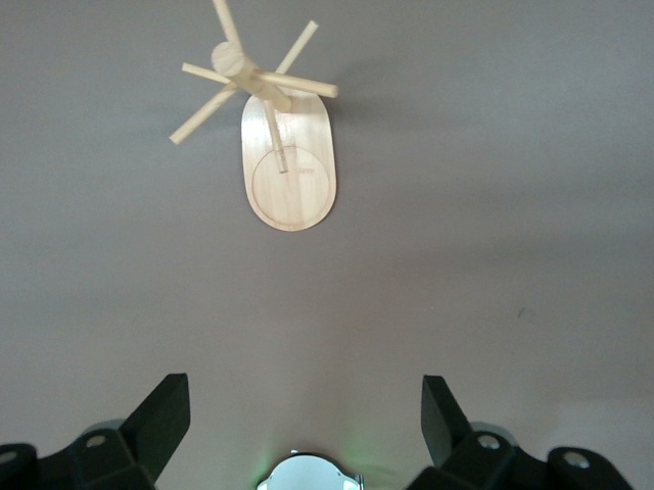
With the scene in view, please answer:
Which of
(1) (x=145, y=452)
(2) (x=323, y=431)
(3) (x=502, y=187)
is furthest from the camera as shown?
(2) (x=323, y=431)

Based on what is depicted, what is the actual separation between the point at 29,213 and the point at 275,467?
60.6 centimetres

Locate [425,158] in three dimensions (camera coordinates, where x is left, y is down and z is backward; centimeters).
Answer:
(-14.3, -13.6, -59.4)

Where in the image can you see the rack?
(290, 163)

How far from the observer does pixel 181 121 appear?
0.59 m

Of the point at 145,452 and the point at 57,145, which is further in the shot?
the point at 57,145

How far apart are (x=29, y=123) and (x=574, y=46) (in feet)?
2.65

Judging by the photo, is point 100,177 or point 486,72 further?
point 100,177

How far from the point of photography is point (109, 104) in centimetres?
58.8

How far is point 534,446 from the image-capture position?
2.303 ft

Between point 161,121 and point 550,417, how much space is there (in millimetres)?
808

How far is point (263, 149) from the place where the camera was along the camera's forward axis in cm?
58.9

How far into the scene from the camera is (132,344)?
26.74 inches

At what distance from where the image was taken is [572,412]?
2.244 ft

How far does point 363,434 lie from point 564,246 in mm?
465

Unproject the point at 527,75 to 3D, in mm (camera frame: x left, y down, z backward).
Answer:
(-283, -250, -562)

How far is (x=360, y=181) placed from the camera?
60.5 centimetres

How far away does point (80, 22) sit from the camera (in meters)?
0.56
